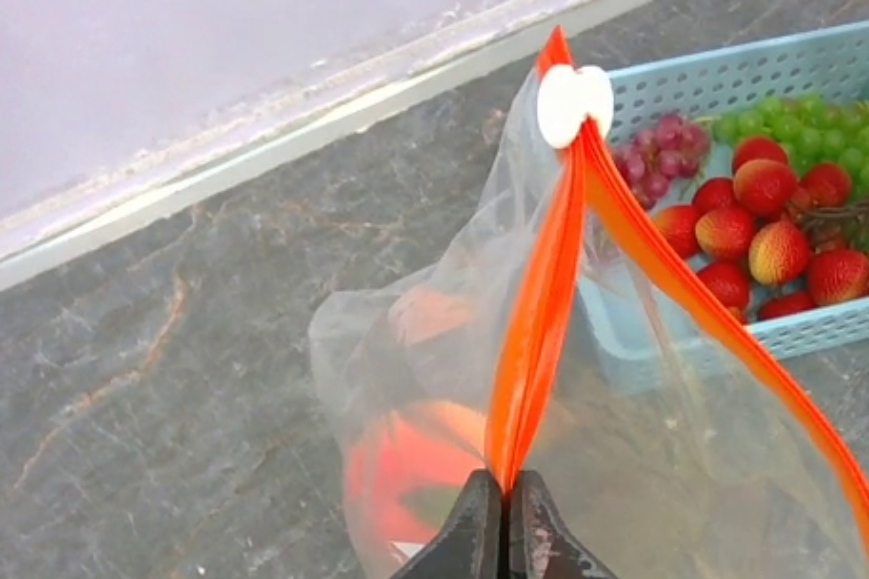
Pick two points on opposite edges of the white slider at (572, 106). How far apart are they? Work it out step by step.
Physical size ≈ 1.5 cm
Edges: (538, 106), (612, 106)
Apparent size = 612 − 538 = 74 px
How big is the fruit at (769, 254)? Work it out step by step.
Physical size ≈ 4.0 cm
Edges: (747, 261), (809, 244)
Apparent size = √((809 − 747)² + (261 − 244)²) = 64 px
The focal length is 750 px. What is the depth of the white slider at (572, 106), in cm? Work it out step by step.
Depth = focal length × physical size / apparent size = 750 × 1.5 / 74 = 15.2 cm
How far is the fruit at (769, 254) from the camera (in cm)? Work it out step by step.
Depth = focal length × physical size / apparent size = 750 × 4.0 / 64 = 46.9 cm
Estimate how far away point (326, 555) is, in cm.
46.0
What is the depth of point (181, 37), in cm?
51.2
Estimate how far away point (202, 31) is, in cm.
51.6
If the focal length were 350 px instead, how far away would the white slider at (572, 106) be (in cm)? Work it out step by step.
Depth = focal length × physical size / apparent size = 350 × 1.5 / 74 = 7.1 cm
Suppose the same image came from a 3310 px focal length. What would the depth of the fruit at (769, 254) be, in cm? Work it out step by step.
Depth = focal length × physical size / apparent size = 3310 × 4.0 / 64 = 206.9 cm
